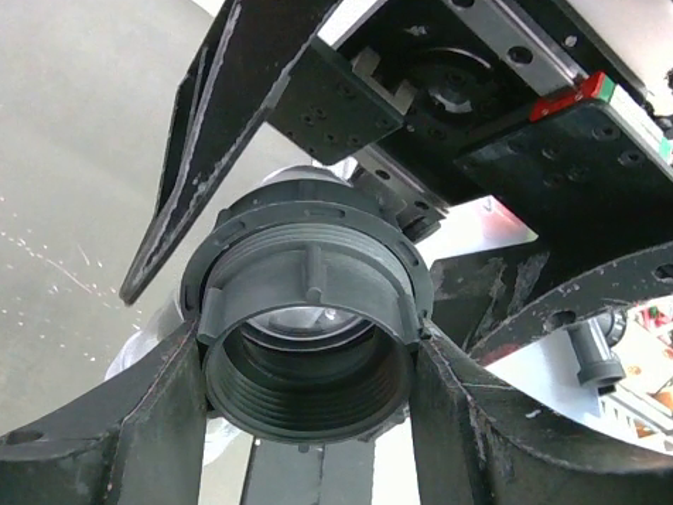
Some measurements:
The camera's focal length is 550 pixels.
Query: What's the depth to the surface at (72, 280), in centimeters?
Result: 38.8 cm
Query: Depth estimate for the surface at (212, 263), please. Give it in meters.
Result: 0.139 m
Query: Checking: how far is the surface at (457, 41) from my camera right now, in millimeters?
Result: 153 mm
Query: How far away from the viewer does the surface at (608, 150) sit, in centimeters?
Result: 14.1 cm
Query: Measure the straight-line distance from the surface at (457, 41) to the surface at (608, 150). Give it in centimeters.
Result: 4.9 cm
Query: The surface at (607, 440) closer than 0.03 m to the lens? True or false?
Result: False
